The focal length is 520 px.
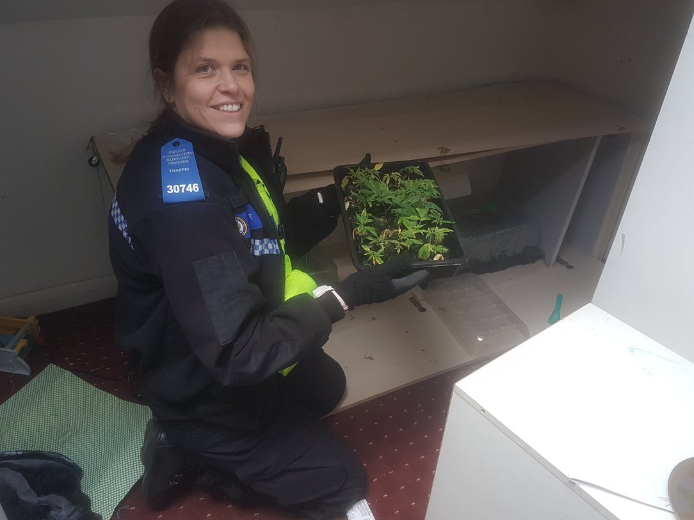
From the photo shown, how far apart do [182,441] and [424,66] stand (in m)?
1.62

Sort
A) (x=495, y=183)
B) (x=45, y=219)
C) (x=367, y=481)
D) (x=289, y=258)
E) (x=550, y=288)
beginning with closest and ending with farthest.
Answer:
(x=289, y=258)
(x=367, y=481)
(x=45, y=219)
(x=550, y=288)
(x=495, y=183)

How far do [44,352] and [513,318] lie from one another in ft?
5.58

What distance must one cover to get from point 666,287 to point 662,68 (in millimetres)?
1522

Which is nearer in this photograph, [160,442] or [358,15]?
[160,442]

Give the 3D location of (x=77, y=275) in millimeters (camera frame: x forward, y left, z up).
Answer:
(1958, 1006, -60)

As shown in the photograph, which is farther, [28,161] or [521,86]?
[521,86]

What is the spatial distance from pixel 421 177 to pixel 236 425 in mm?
869

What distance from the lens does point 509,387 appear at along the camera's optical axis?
2.40 ft

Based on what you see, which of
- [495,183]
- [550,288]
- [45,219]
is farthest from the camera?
[495,183]

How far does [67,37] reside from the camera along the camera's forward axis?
1496 millimetres

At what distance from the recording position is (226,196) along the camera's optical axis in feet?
3.36

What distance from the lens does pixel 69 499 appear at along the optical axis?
1.35m

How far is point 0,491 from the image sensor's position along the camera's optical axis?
121cm

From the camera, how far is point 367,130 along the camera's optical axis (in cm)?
176

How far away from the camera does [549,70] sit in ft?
7.68

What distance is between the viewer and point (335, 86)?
194 centimetres

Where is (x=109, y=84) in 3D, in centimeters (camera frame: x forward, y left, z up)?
(162, 73, 54)

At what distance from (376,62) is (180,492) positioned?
1.59 meters

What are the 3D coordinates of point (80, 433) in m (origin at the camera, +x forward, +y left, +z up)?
(1.55, 0.79, -0.51)

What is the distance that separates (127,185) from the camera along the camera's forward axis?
1.00m

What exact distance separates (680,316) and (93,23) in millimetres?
1623
